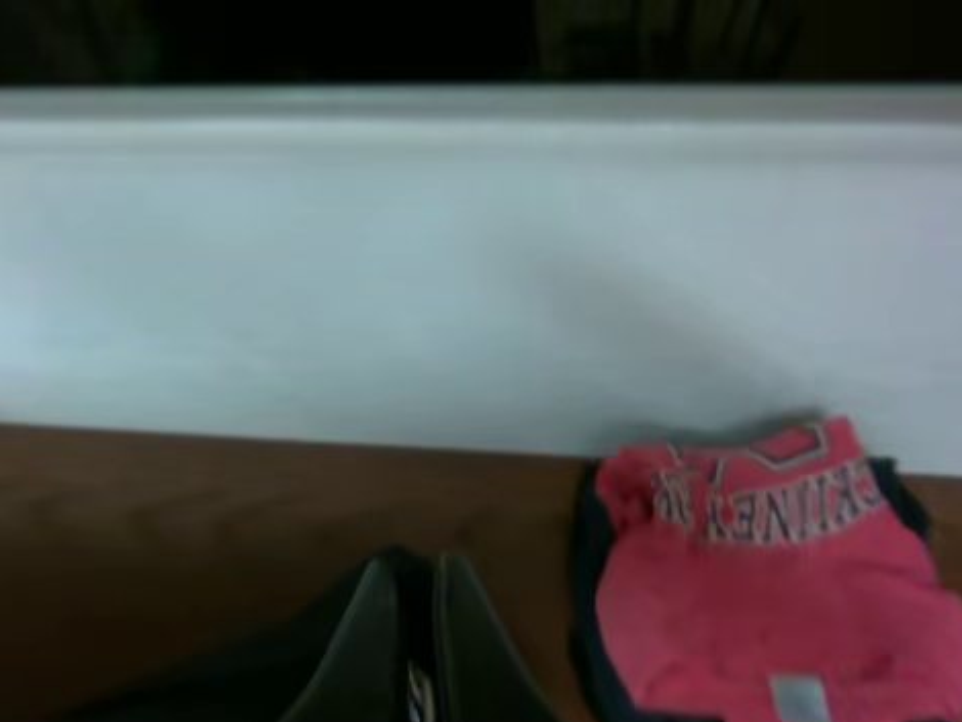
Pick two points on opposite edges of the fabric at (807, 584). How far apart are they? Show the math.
True size ≈ 24.0 cm
Opposite edges: (596, 613), (931, 568)
Size in pixels = √((931 − 596)² + (613 − 568)²) = 338 px
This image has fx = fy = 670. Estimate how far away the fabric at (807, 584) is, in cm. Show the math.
Depth = focal length × true size / size in pixels = 670 × 24.0 / 338 = 47.6 cm
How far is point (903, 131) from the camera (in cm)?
40.1
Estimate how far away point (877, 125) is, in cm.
40.1
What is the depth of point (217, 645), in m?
0.59
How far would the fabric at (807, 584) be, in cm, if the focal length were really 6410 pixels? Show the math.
Depth = focal length × true size / size in pixels = 6410 × 24.0 / 338 = 455.1 cm
